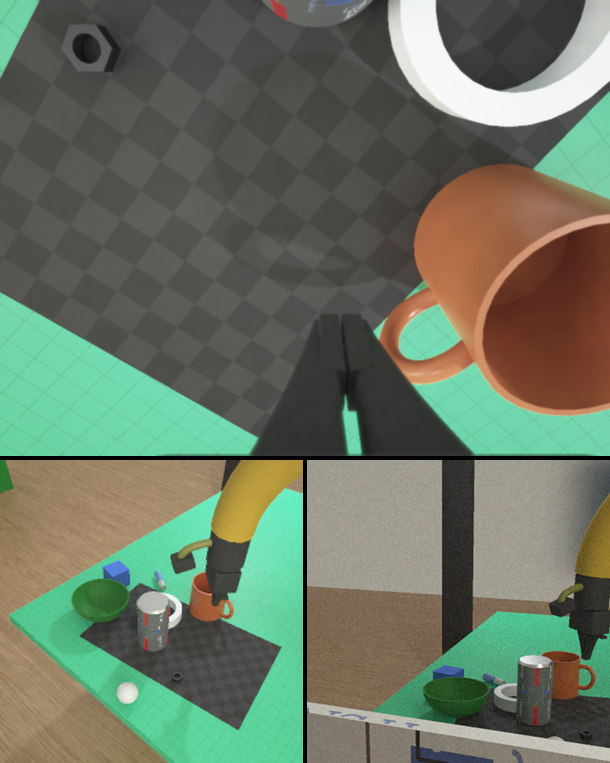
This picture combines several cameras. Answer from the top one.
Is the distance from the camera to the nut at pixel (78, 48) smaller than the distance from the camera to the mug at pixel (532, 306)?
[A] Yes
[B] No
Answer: [A] Yes
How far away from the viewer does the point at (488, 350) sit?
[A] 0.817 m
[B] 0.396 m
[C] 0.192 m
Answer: [C] 0.192 m
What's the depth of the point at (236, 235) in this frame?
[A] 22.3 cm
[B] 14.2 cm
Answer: [A] 22.3 cm
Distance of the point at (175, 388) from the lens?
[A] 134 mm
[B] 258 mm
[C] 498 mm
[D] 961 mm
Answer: [B] 258 mm
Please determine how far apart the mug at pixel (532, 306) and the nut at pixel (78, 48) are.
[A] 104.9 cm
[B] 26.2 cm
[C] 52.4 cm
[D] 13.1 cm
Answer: [B] 26.2 cm
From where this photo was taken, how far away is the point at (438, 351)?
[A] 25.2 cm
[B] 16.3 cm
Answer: [A] 25.2 cm
